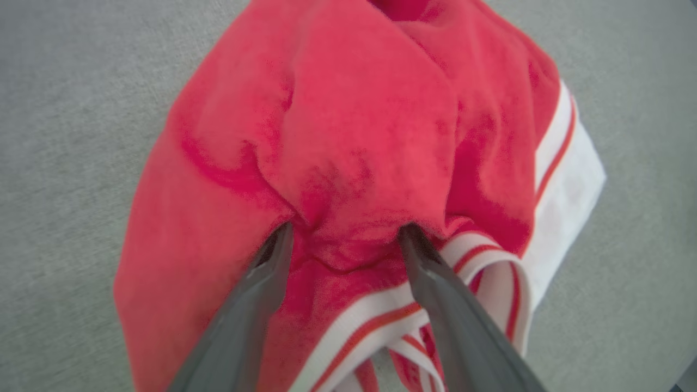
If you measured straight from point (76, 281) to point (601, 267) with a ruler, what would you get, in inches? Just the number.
12.3
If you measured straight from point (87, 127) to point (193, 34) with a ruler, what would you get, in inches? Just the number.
3.2
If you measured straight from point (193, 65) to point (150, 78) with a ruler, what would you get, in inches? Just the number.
1.0
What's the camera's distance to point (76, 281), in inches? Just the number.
4.5
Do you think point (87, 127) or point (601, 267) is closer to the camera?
point (87, 127)
